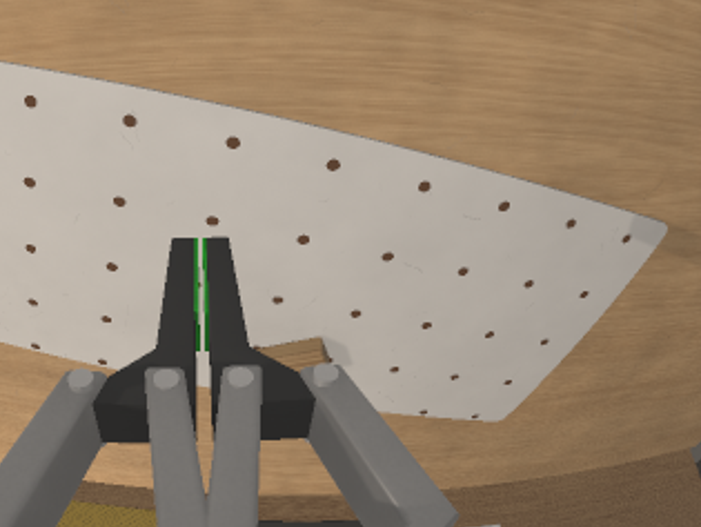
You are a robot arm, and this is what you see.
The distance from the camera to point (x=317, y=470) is 0.560 metres.
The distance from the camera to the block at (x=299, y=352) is 0.391 metres.
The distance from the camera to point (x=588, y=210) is 0.345 metres.
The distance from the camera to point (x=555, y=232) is 0.355 metres.
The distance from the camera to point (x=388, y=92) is 0.275 metres.
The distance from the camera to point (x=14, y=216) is 0.298 metres.
